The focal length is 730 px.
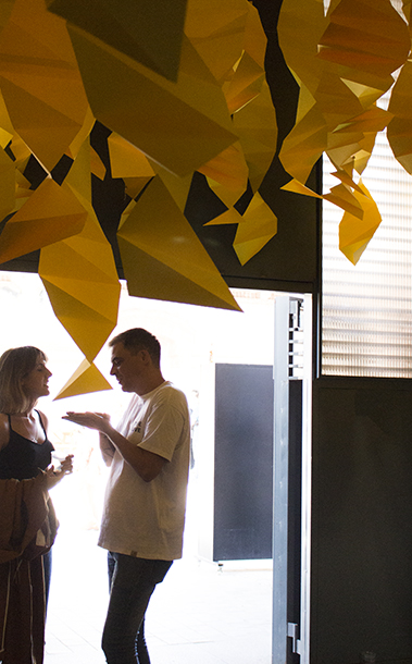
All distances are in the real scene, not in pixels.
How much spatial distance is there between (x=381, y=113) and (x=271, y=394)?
701 cm

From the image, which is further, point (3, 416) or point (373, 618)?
point (373, 618)

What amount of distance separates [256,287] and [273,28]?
4.36 feet

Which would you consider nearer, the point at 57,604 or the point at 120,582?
the point at 120,582

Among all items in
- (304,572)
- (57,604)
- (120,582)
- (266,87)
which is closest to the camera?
(266,87)

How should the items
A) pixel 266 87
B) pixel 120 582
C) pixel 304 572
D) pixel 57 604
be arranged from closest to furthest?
pixel 266 87 < pixel 120 582 < pixel 304 572 < pixel 57 604

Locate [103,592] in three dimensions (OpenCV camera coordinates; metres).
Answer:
(-0.73, 1.87, 5.33)

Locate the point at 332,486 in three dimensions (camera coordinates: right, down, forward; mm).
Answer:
(605, 737, 3551)

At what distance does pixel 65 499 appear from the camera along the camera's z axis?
7.46 meters

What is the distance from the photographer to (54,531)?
110 inches

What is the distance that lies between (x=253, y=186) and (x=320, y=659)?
3.59 metres

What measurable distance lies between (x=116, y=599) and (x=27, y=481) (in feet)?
1.79

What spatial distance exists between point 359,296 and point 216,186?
3510mm

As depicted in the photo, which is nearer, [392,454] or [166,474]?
[166,474]

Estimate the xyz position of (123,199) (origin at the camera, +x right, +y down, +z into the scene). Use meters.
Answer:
(-0.34, -0.55, 3.02)

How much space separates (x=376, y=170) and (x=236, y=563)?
13.7 feet

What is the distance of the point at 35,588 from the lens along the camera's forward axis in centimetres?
272

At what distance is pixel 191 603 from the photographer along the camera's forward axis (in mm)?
5203

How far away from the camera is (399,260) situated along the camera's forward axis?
380cm

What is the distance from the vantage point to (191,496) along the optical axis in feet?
24.8

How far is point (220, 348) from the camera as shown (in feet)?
24.3

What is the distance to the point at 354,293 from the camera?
3.70 metres

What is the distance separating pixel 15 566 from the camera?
8.66 ft
